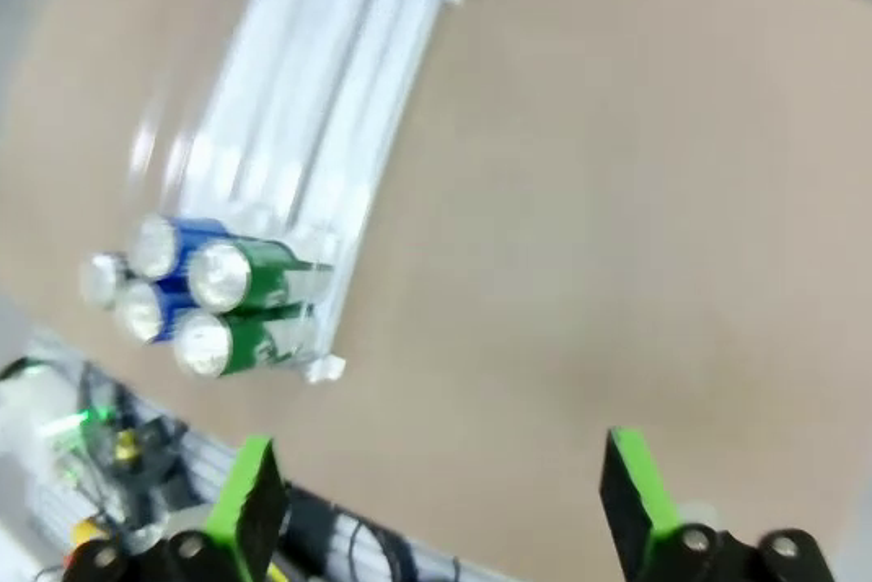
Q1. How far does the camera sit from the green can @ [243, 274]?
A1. 39 centimeters.

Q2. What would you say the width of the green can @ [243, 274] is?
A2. 5 centimeters.

